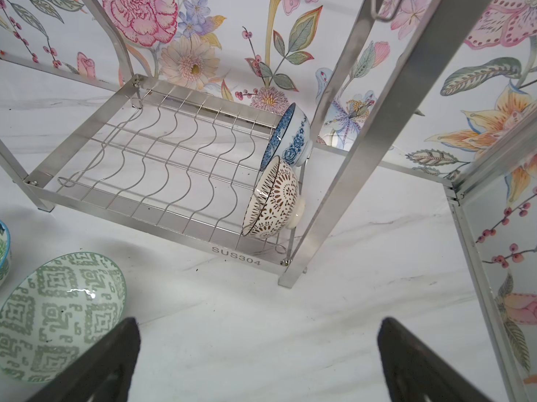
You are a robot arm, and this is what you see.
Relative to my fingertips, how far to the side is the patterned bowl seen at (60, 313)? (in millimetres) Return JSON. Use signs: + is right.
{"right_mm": -230}

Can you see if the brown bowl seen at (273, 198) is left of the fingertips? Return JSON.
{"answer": false}

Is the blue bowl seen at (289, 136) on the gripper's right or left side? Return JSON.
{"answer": "right"}

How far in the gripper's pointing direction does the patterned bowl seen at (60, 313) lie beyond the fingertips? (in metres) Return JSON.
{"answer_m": 0.138}

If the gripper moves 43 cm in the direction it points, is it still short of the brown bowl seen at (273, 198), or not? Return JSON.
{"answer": false}

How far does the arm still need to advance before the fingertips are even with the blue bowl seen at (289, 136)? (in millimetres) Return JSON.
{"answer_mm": 292}

